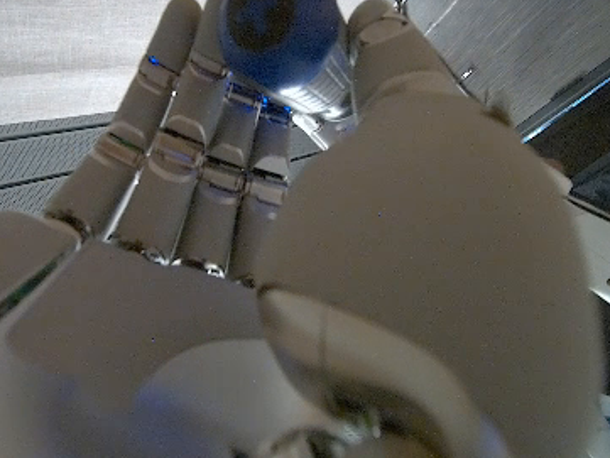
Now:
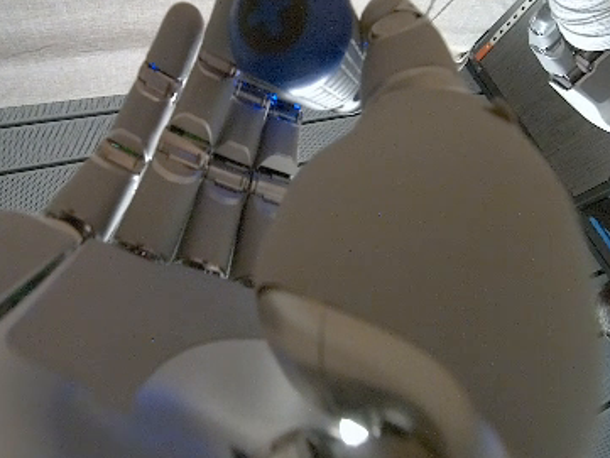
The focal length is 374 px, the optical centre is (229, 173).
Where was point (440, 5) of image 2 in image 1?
hidden
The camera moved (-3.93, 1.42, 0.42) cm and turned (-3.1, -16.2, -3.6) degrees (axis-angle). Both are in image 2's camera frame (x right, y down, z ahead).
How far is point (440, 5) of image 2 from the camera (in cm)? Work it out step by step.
Same point in image 1: hidden, so can't triangulate
Depth: about 80.3 cm
